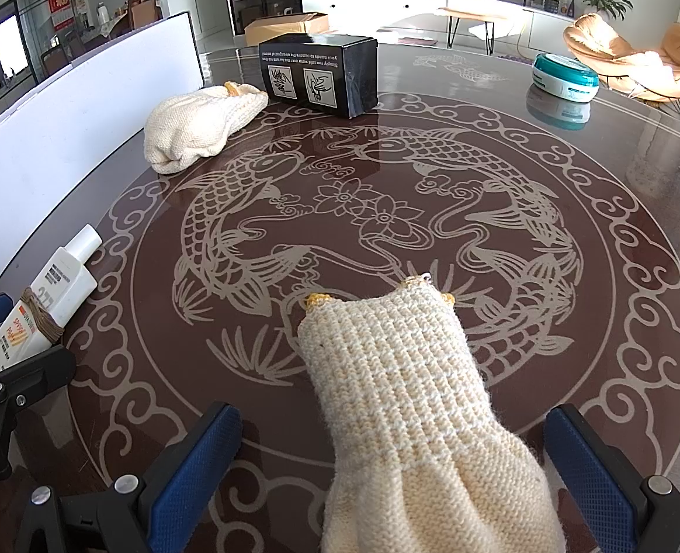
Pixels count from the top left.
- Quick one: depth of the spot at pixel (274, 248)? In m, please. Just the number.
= 0.161
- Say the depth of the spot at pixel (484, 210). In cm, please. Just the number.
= 16.3
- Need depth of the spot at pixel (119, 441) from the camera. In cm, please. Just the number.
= 10.8
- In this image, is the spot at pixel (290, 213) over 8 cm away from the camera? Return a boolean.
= True
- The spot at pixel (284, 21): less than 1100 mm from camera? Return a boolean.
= False
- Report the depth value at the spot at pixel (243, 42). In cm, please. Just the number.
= 275.4
